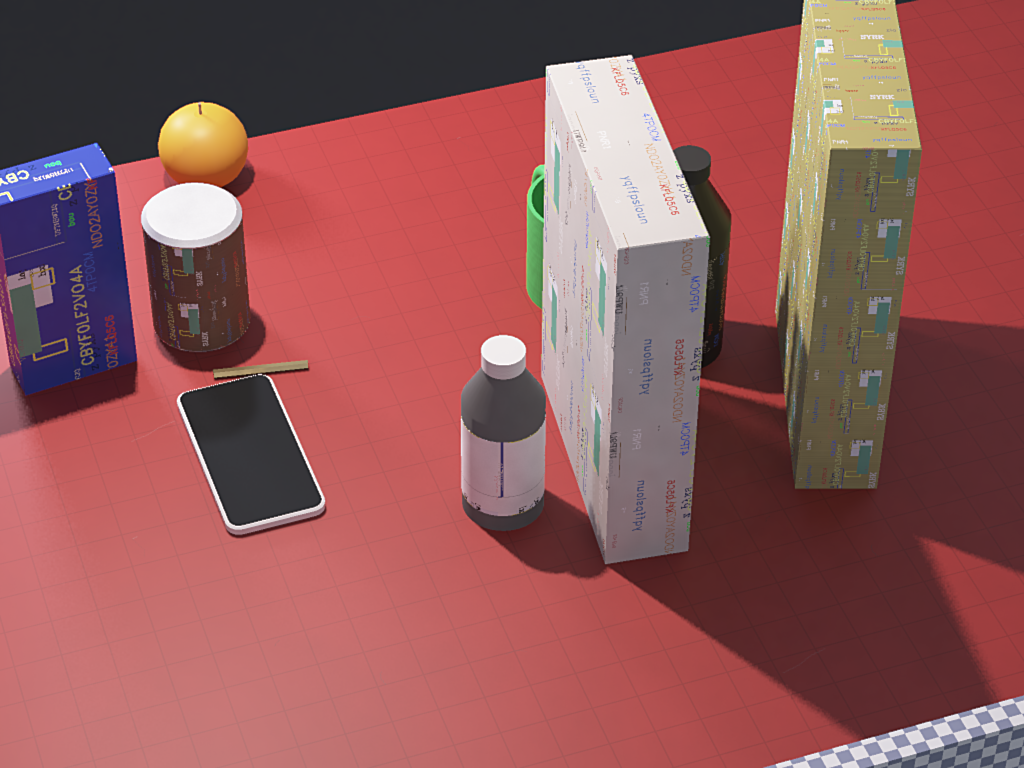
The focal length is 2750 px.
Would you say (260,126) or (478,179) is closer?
(478,179)

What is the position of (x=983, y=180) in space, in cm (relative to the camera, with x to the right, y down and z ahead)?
(38.2, -16.5, 223.0)

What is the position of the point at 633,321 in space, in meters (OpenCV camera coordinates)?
(0.078, -0.040, 1.764)

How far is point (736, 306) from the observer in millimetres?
2115

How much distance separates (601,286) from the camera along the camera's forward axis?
178.6 cm

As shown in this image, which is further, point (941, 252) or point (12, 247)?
point (941, 252)

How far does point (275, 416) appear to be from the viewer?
6.597 feet

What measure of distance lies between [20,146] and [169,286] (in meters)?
1.499

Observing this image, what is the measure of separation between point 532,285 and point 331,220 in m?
0.187

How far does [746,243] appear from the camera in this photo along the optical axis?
217.0cm

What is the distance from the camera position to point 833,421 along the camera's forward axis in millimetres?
1924

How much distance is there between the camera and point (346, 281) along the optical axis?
2.134m

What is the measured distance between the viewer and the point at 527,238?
209.3cm

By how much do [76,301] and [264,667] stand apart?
33.2 cm

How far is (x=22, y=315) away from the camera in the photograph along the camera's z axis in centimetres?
198.7

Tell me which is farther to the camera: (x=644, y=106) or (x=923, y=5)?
(x=923, y=5)

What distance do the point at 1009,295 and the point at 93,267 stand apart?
70.0 cm

